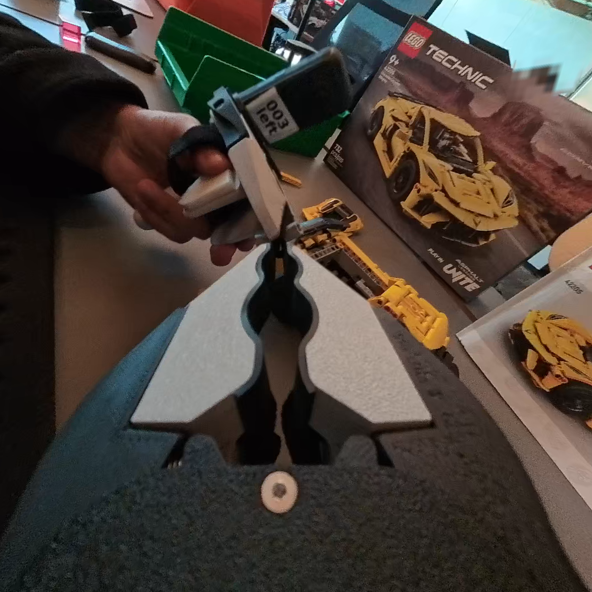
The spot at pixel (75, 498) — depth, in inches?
About 2.1 inches from the camera.

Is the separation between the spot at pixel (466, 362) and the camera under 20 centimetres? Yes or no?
No.

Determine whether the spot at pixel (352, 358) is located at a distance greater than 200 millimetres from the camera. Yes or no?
No.

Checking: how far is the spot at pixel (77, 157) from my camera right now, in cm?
Somewhere near 23.8 centimetres.

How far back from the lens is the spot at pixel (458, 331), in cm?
The spot at pixel (458, 331) sits about 43.0 centimetres away.

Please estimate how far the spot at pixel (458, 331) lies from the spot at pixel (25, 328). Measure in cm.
~45.9 centimetres

